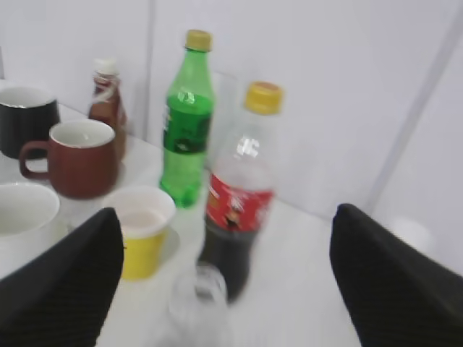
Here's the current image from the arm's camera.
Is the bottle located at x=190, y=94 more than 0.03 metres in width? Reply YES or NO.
YES
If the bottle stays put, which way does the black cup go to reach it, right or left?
right
